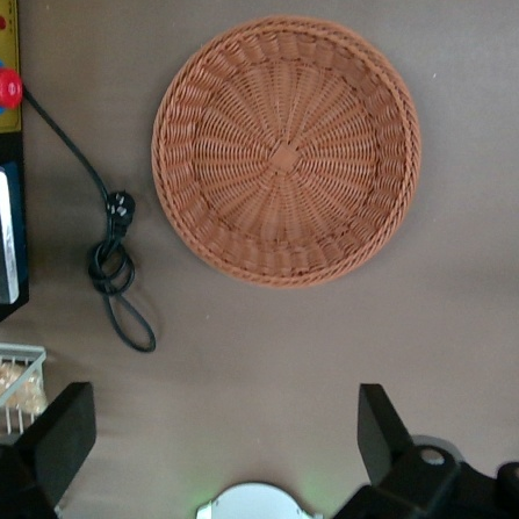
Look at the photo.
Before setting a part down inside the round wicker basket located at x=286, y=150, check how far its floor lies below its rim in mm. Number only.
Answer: 45
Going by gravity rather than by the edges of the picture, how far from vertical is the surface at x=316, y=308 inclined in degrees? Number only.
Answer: 90
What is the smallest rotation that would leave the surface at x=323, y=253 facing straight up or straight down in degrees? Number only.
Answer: 55
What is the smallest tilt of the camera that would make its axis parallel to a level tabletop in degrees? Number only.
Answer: 71
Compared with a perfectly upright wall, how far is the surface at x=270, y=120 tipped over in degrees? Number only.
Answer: 88
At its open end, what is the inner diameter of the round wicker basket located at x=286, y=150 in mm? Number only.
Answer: 275
